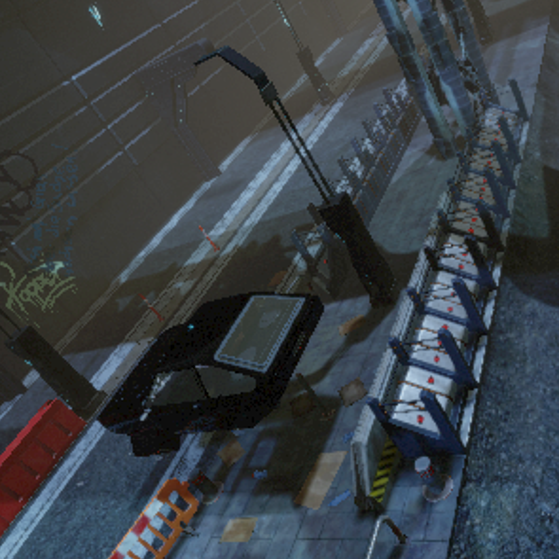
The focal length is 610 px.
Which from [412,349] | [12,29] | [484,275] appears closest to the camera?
[412,349]

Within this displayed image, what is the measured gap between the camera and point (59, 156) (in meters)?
22.0

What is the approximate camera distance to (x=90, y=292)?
22.0 metres

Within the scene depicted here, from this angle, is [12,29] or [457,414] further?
[12,29]

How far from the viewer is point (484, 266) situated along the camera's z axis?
1044 cm

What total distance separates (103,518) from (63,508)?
140cm

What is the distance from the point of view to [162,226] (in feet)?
82.3

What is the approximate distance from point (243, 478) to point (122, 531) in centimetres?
245

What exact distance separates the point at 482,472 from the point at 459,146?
10.8 m

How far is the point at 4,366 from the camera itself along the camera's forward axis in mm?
19397

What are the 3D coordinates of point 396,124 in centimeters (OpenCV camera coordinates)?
(371, -479, 1839)

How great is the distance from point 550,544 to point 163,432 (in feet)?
20.6

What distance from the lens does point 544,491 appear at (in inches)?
319

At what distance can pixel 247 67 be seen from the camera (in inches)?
407

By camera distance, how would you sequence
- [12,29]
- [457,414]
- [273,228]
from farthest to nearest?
1. [12,29]
2. [273,228]
3. [457,414]

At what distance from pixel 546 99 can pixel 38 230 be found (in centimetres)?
1618

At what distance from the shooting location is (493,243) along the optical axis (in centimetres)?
1146

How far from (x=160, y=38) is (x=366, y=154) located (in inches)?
555

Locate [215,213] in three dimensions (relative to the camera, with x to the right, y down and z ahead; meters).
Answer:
(-2.13, -2.42, 23.02)

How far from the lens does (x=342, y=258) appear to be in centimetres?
1411

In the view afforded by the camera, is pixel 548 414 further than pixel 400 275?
No

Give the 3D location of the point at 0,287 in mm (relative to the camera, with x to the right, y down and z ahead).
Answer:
(-7842, 236, 19554)

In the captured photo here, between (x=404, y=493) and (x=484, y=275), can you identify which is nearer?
(x=404, y=493)
